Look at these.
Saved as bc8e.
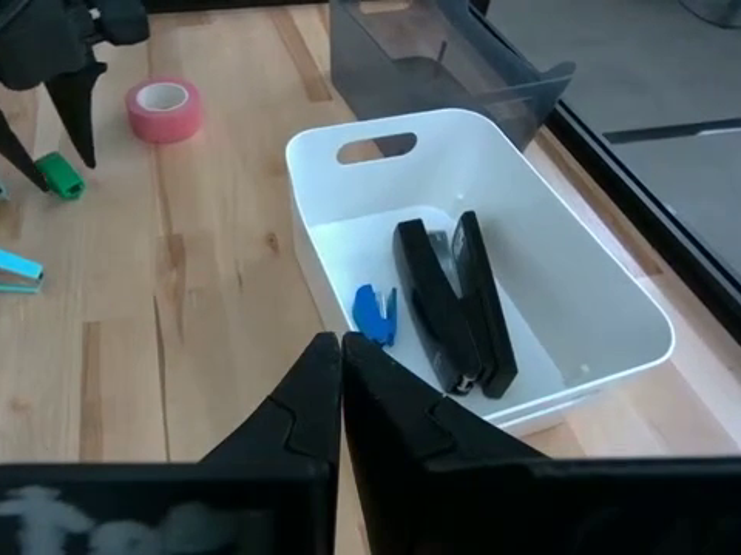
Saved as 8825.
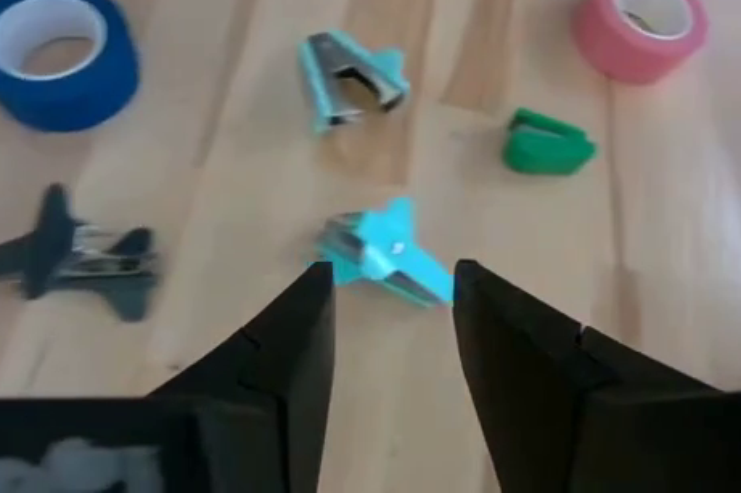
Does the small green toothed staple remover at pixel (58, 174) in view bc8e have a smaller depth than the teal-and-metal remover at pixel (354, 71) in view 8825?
Nope
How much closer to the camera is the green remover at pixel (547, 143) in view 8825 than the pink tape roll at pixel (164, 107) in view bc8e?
20.0 centimetres
